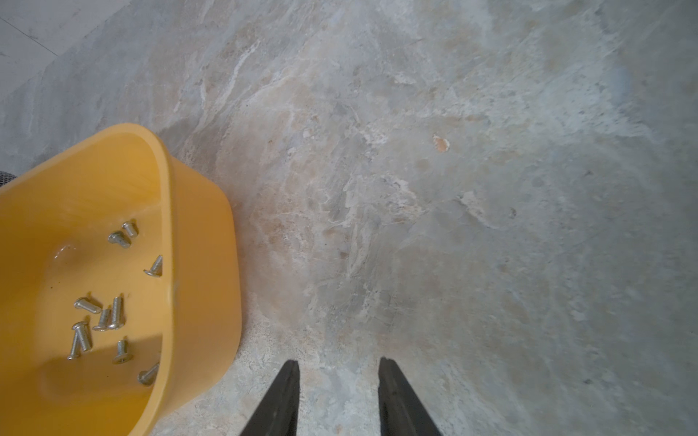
What lateral correction lines the TCP up with the screw seen at (117, 238)? Reply in plain English.
I'd say 19.6 centimetres to the left.
How far forward until the jaws are level with the screw seen at (117, 238)? Reply in plain English.
About 12.6 centimetres, forward only.
